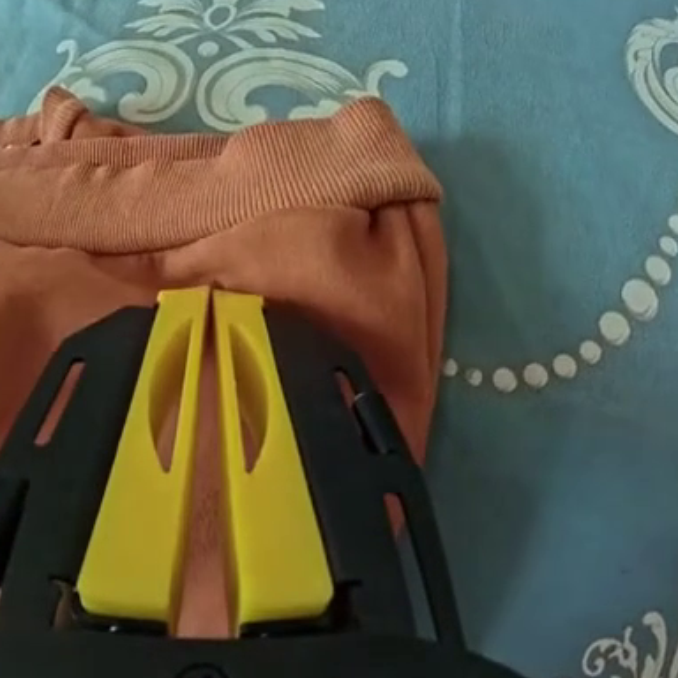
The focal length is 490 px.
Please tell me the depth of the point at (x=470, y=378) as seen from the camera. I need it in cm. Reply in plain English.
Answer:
I'd estimate 21.3 centimetres.
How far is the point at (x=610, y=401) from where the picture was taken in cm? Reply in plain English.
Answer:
Approximately 20.8 centimetres.
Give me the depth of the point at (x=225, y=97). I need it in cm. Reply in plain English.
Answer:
The depth is 25.2 centimetres.
